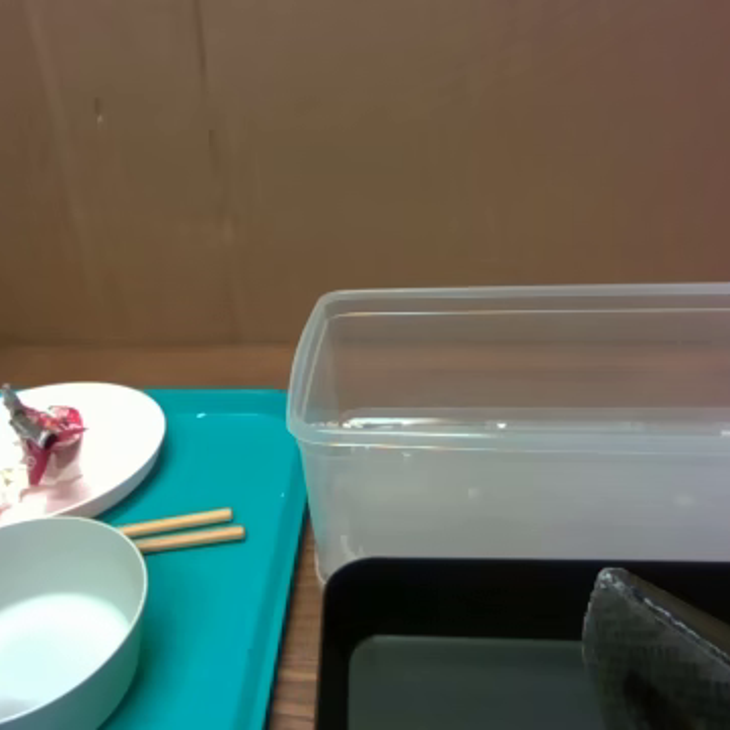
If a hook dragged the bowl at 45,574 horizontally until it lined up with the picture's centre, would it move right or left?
Right

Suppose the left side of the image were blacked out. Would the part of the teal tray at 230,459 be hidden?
Yes

